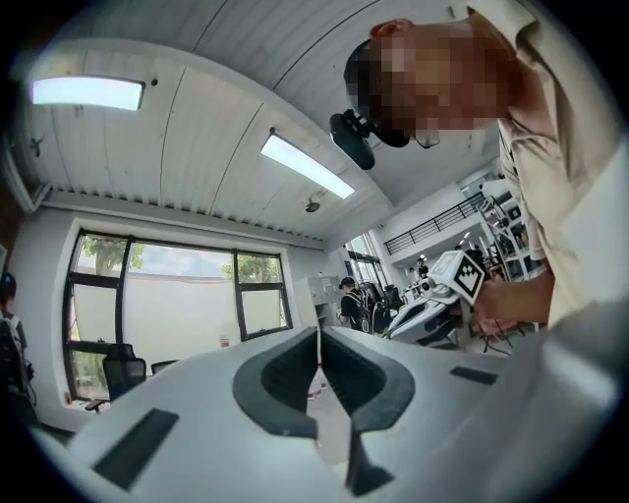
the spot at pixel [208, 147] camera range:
1.12m
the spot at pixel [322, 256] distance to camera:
3.69m
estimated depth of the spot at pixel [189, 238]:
1.82m
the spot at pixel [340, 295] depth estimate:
2.80m
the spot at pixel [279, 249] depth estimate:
2.92m
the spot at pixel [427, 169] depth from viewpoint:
2.04m
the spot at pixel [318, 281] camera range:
2.58m
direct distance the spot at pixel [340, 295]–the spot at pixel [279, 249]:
1.51m
